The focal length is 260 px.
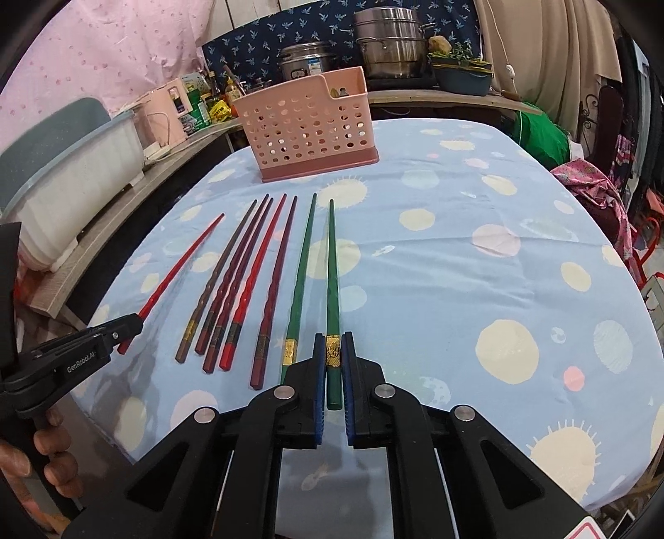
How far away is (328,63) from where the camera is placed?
31.58 inches

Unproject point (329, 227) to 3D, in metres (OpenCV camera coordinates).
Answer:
(-0.004, -0.051, 0.253)

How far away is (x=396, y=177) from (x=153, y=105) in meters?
0.845

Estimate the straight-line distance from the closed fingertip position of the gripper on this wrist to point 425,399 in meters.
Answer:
0.061

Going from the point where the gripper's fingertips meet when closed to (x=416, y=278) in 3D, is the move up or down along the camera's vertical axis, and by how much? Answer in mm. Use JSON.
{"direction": "up", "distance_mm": 37}

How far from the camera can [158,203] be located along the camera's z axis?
0.640 meters

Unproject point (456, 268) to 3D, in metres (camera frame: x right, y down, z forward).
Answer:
(0.098, -0.009, 0.189)

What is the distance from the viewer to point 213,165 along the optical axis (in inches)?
29.70

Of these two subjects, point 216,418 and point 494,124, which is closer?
point 216,418

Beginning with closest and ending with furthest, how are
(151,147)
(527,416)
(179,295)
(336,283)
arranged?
(527,416) → (336,283) → (179,295) → (151,147)

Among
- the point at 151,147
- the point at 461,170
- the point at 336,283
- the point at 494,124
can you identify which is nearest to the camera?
the point at 336,283

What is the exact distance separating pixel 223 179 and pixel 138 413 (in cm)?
43.2

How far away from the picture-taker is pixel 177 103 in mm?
631

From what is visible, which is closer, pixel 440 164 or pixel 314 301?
pixel 314 301

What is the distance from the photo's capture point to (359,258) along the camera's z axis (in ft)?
0.721

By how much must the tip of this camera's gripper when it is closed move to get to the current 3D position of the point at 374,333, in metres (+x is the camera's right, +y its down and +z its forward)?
(0.026, 0.000, 0.039)

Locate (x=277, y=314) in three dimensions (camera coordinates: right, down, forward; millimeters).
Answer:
(-44, 28, 197)

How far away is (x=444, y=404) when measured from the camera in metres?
0.126

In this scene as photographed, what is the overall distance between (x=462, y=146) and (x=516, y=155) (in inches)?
3.87

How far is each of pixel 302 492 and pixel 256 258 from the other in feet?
0.674

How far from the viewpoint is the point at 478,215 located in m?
0.224

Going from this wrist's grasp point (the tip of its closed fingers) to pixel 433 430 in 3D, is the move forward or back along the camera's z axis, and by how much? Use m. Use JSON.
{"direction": "back", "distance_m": 0.070}

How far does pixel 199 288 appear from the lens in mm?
241

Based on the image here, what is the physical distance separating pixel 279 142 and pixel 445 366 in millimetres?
349

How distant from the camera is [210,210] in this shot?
362 millimetres

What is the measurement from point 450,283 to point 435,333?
0.045 metres

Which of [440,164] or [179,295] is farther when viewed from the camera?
[440,164]
